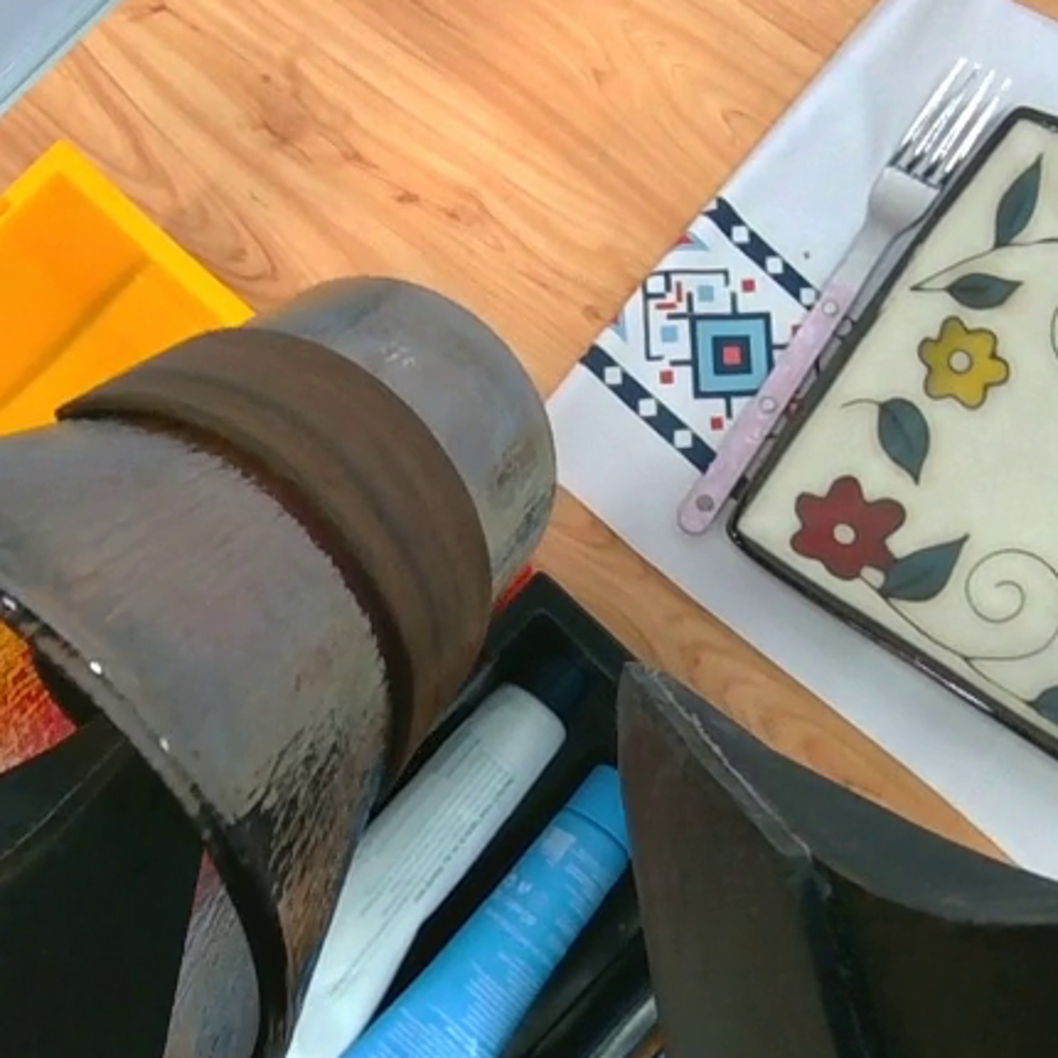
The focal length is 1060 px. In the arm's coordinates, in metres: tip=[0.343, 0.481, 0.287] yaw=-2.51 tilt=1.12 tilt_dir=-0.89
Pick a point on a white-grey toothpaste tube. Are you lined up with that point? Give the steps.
White-grey toothpaste tube: at (431, 832)
Spot straight below the gripper: (375, 695)
Offset right in the image ≈ -0.016 m (measured parallel to the ground, though from here the point appears right of the landing spot)
Offset up in the image ≈ -0.020 m
Image right, in the arm's axes = (cos(yaw), sin(yaw)) = (cos(-2.51), sin(-2.51)) = (-0.807, -0.590)
Image up, in the arm's axes = (-sin(yaw), cos(yaw)) = (0.590, -0.807)
Move = offset right × image right + offset up × image up = -0.016 × (-0.807, -0.590) + (-0.020) × (0.590, -0.807) = (0.001, 0.026) m
Goal = tip + move = (0.343, 0.481) + (0.001, 0.026) = (0.344, 0.507) m
Length of the move = √(0.001² + 0.026²) = 0.026 m
Lined up (within 0.02 m)? 0.026 ≥ 0.02, so no
